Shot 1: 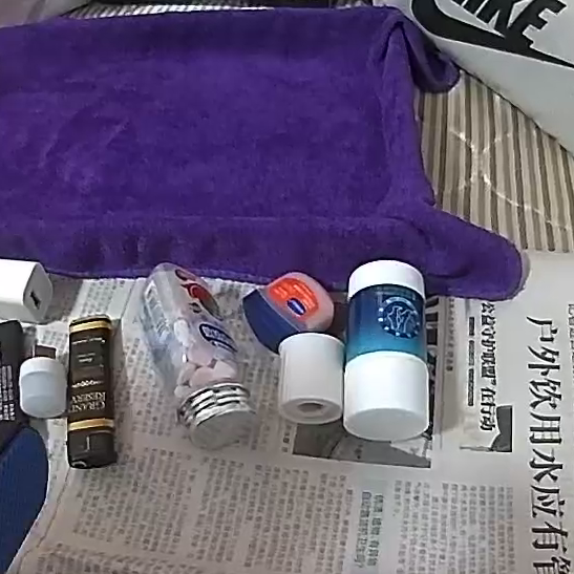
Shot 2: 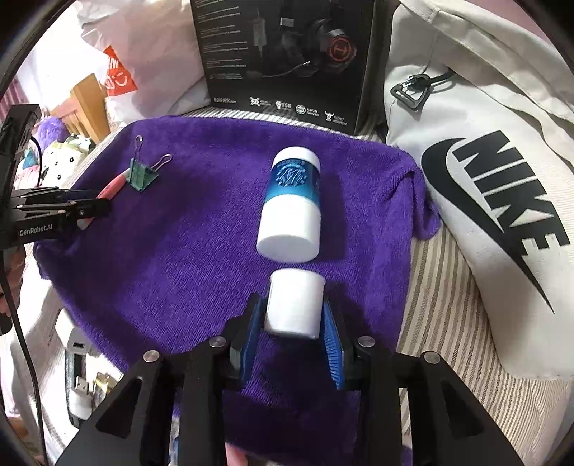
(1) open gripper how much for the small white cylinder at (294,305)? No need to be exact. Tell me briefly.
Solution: Something like 1 inch.
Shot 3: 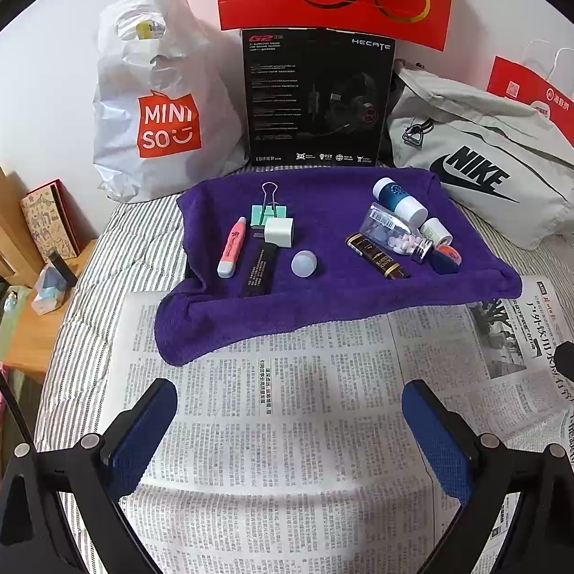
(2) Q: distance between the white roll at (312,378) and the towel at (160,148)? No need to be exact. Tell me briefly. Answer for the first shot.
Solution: approx 8 inches
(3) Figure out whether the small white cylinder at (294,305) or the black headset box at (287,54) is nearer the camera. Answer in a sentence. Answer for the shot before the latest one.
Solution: The small white cylinder is closer to the camera.
